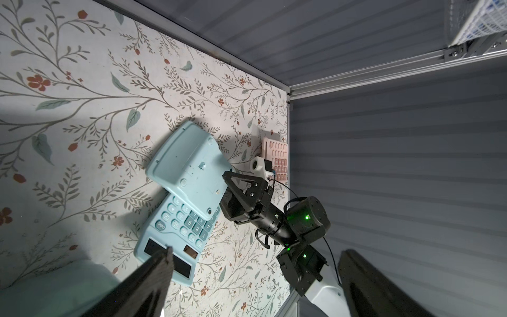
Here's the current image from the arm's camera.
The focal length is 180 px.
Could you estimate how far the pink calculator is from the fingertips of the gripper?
17.5 in
